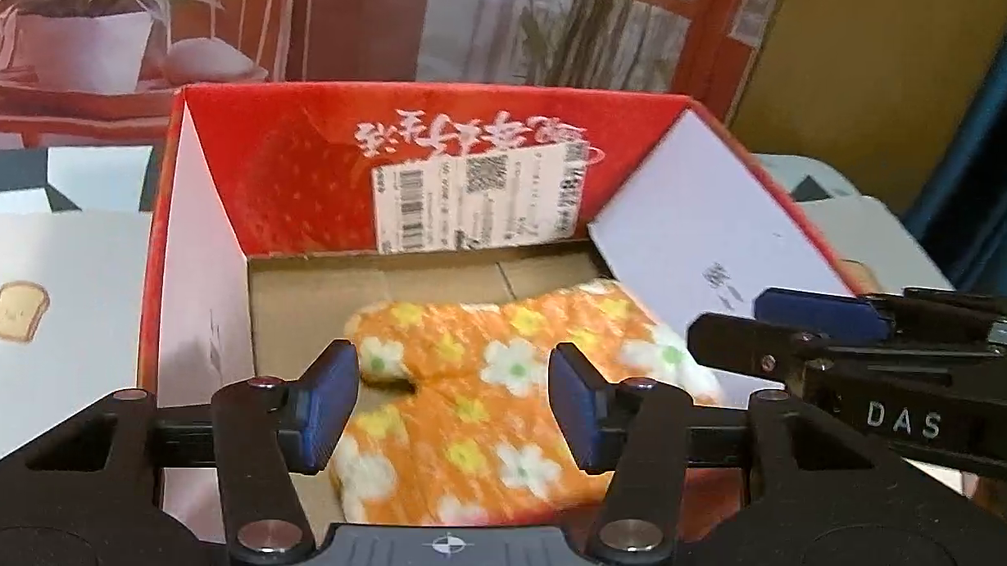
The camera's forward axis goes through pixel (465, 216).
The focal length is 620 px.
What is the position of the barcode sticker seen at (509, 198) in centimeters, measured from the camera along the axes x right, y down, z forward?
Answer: 3.5, -0.6, 37.3
